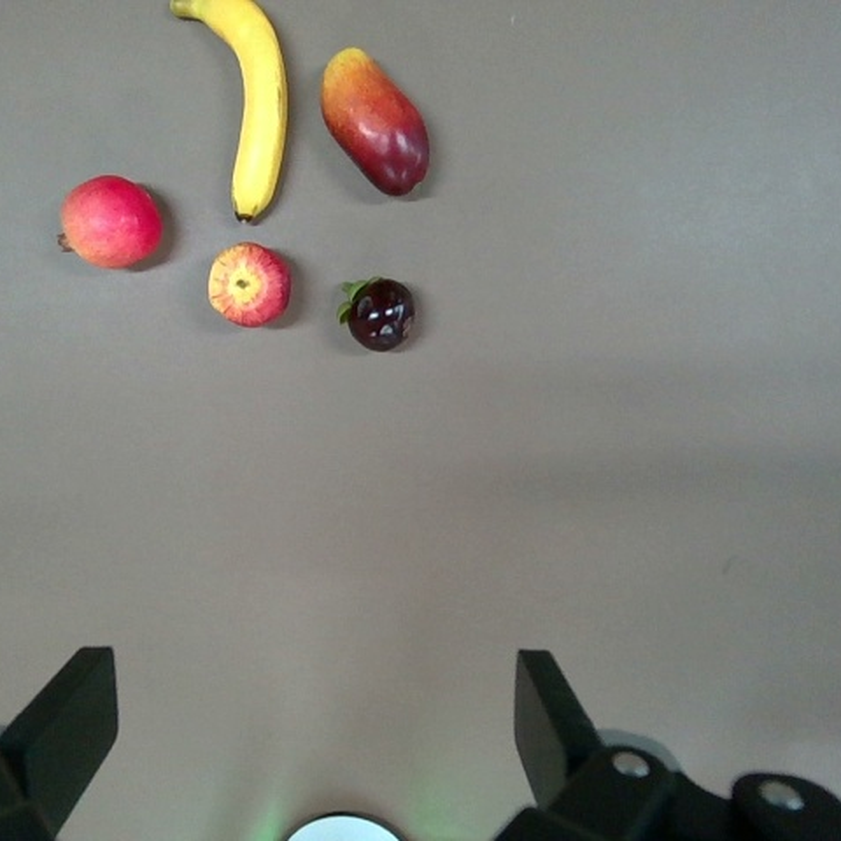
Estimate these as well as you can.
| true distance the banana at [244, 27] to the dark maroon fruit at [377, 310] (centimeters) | 25.2 |
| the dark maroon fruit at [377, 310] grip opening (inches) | 2.6 |
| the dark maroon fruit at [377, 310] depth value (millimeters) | 563 |
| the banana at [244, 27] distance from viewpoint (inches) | 21.5 |
